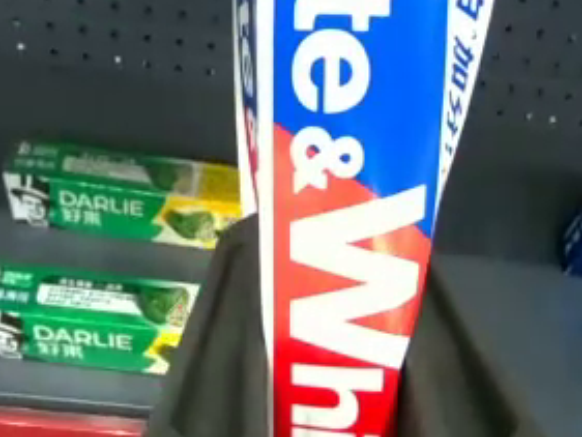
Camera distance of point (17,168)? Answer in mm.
414 mm

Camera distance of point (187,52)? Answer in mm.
549 mm

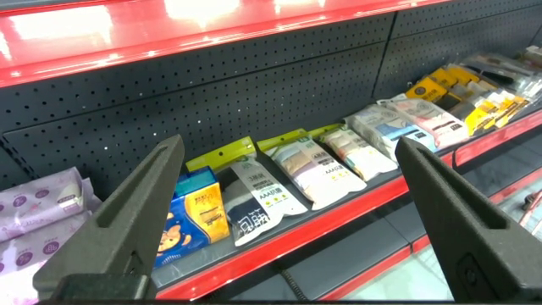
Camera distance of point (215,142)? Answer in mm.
663 mm

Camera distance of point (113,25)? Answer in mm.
186 mm

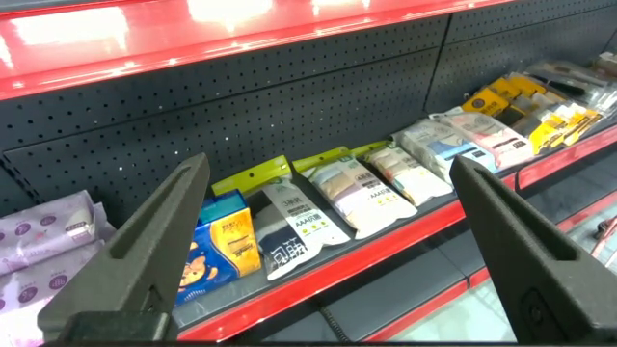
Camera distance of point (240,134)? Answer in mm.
624 mm

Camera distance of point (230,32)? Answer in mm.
210 mm

